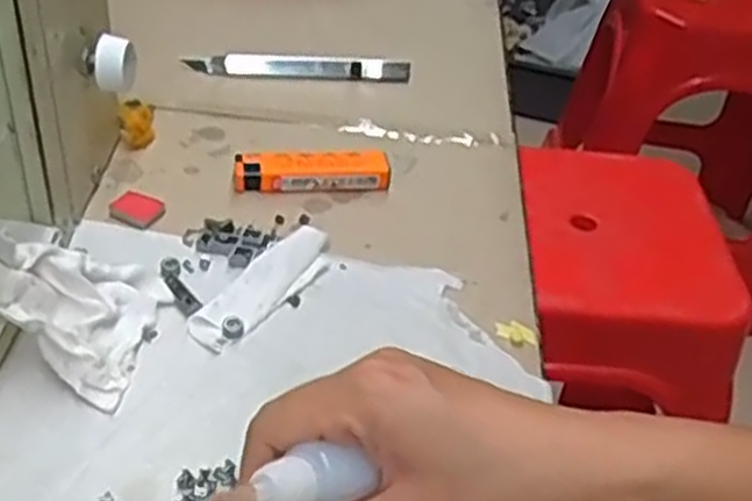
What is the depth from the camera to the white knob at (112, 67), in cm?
42.7
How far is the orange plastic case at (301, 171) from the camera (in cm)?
47.7
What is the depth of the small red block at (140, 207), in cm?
45.2
